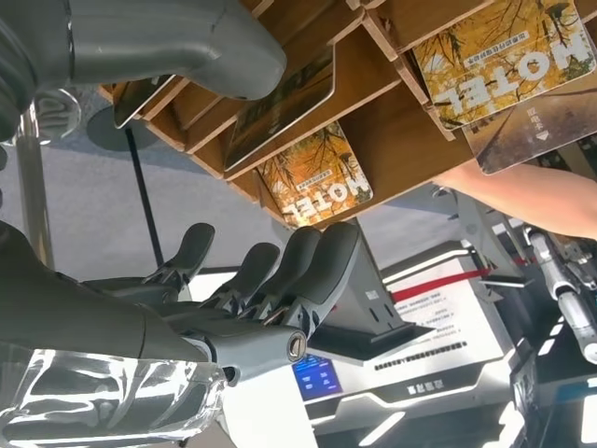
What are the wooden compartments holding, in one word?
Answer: Cards
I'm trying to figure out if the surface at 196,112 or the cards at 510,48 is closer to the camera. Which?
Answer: the cards at 510,48
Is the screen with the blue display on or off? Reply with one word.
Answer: On
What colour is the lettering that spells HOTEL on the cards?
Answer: The HOTEL lettering is white.
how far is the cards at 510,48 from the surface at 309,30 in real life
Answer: 74 millimetres
